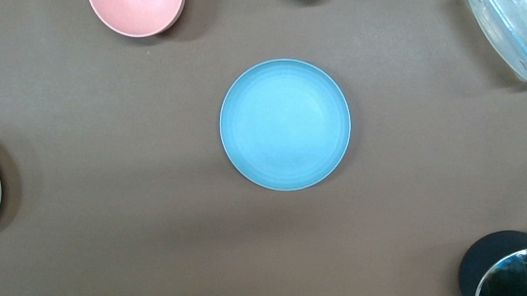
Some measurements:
Looking through the camera, the light blue plate is about 591 millimeters away.
The light blue plate has a width of 203 millimeters.
